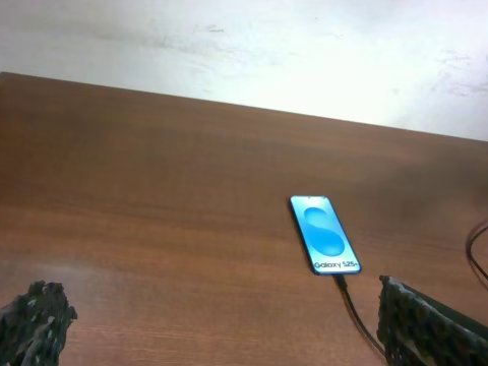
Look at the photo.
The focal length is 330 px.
Could you tell me how far to the left or right the phone is from the fingers?
Estimate: 0.157 m right.

